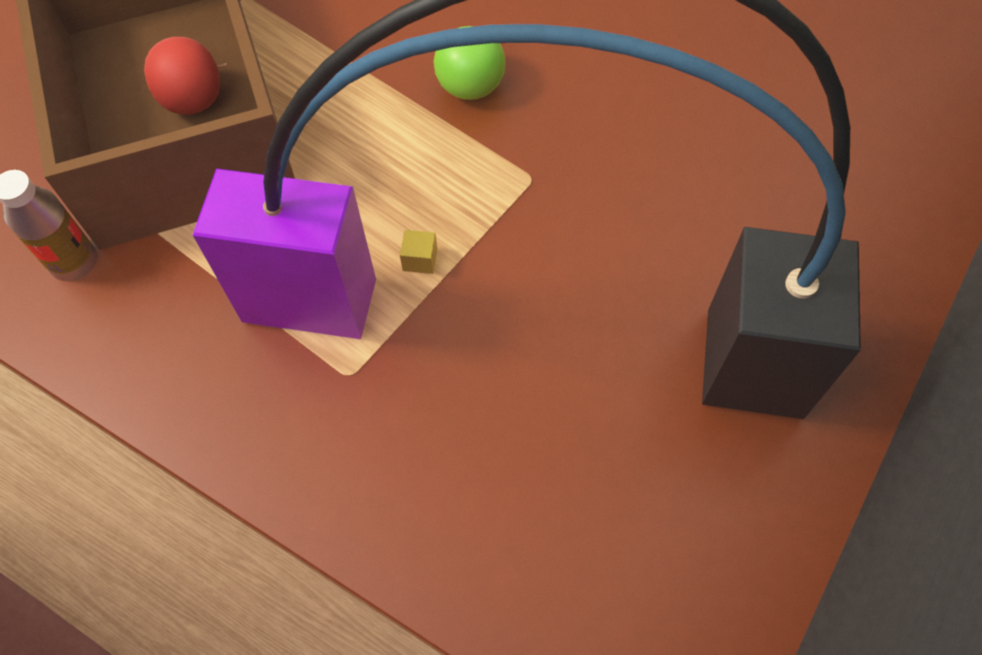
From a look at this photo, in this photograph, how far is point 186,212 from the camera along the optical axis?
0.89 metres

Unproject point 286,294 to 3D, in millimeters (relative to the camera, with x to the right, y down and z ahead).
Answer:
(-175, -29, 783)

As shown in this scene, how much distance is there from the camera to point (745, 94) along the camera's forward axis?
55.8cm

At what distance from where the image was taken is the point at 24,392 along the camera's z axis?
1498 mm

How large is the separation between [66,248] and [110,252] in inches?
2.21

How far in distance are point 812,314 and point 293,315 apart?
1.437ft

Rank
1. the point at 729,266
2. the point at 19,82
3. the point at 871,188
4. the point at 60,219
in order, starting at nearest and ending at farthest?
1. the point at 729,266
2. the point at 60,219
3. the point at 871,188
4. the point at 19,82

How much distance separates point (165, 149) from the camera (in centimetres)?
80.5

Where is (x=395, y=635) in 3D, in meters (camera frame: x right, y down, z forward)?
(-0.138, 0.444, 1.322)

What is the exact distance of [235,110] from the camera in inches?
37.91

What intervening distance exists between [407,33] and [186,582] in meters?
0.86

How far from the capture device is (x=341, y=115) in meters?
0.96

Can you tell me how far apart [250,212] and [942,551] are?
0.54m

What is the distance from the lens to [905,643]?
490mm

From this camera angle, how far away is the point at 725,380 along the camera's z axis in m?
0.76

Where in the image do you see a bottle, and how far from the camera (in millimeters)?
[46, 228], 806 millimeters

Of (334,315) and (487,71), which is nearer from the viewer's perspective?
(334,315)

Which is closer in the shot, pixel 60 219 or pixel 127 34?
pixel 60 219
